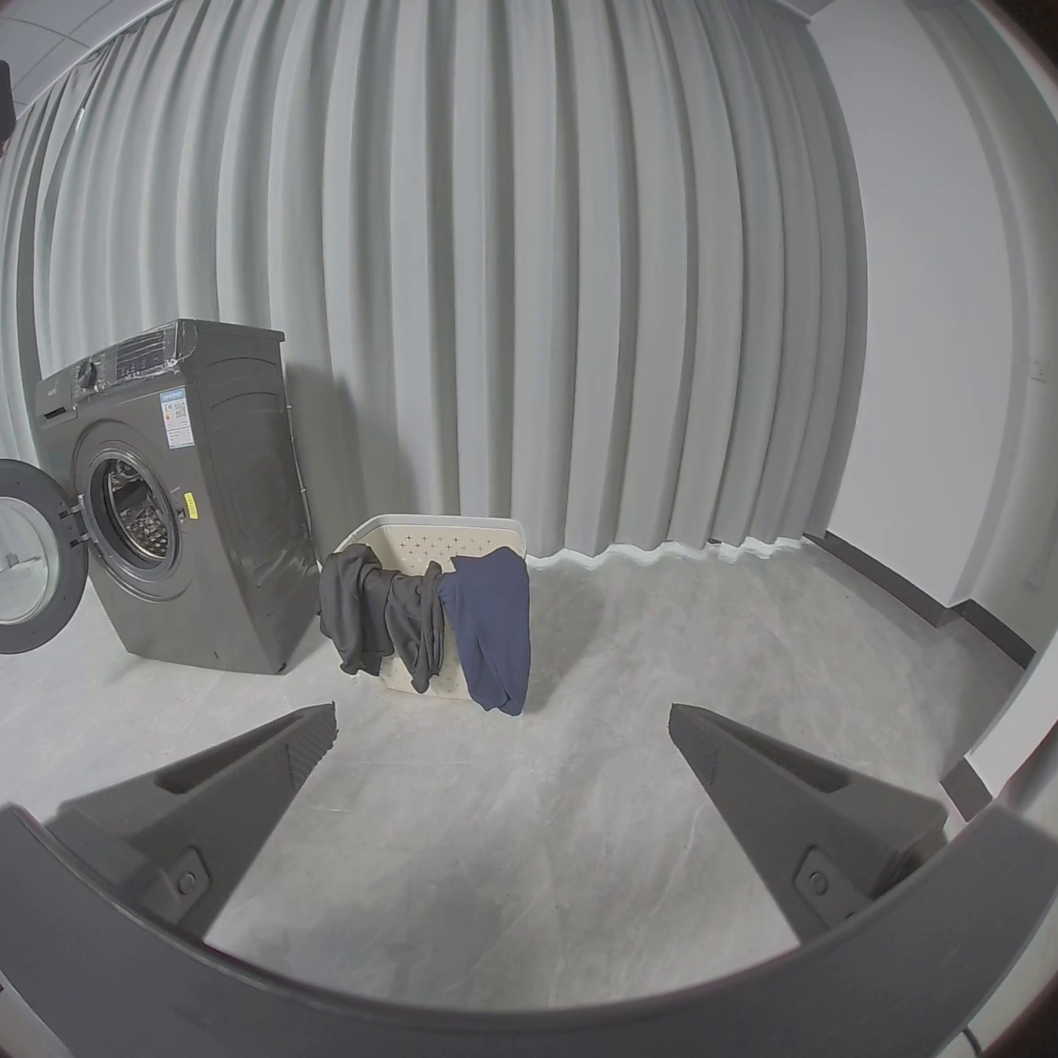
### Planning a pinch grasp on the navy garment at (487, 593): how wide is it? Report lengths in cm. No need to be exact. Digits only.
13

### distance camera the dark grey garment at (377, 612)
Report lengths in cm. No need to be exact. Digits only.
63

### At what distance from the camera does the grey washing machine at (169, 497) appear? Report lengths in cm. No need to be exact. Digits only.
59

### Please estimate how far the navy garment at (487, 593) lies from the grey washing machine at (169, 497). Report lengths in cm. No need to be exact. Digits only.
68

